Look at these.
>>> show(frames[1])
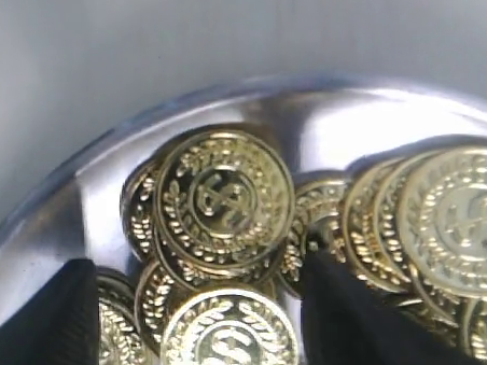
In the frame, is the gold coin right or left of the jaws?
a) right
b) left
a) right

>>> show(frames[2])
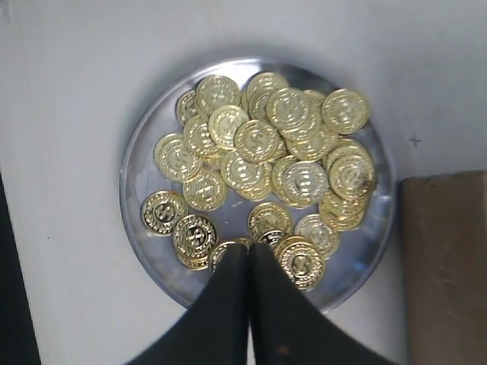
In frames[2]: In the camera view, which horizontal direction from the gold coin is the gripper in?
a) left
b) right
b) right

